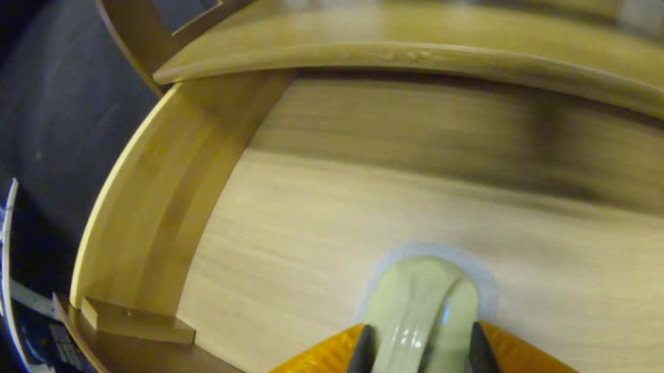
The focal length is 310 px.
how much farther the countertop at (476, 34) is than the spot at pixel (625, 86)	1.4 inches
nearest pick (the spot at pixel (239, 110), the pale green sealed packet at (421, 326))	the pale green sealed packet at (421, 326)
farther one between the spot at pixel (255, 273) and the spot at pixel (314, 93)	the spot at pixel (314, 93)
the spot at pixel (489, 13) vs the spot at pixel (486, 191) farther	the spot at pixel (486, 191)
